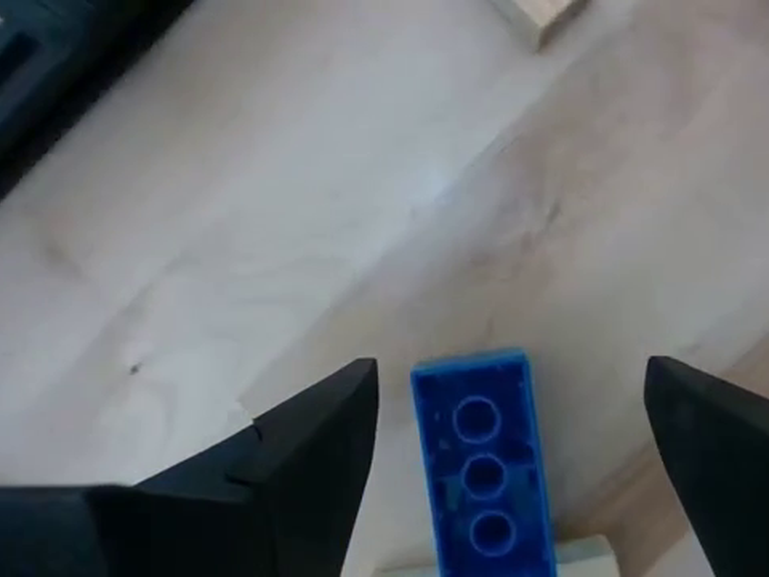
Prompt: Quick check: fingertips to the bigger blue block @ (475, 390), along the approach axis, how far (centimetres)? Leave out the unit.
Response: 2.9

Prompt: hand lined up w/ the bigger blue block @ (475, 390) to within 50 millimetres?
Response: yes

